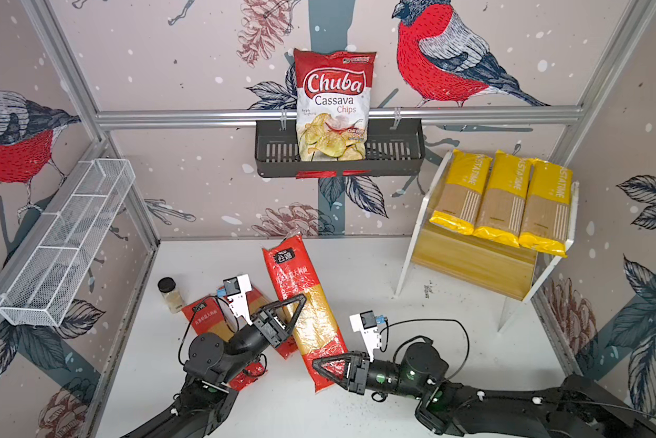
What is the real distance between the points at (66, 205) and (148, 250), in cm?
47.0
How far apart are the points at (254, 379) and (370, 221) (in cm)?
62.2
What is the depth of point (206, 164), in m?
1.084
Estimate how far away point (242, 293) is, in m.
0.681
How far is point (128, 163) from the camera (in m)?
0.920
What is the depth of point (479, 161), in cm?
89.6
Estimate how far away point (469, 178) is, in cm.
85.4
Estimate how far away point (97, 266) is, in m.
0.996
